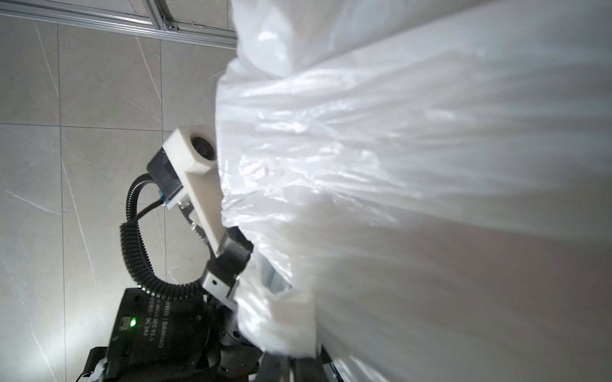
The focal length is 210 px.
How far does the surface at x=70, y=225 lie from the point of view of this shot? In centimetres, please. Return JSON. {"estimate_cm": 58.7}
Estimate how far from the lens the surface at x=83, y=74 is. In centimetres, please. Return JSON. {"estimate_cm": 59.9}
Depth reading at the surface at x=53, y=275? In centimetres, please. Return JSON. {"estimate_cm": 57.4}
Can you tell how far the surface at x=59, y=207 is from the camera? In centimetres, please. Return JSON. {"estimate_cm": 58.0}
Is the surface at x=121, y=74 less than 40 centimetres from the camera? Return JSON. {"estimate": false}
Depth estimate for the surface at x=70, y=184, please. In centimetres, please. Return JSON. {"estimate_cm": 58.8}
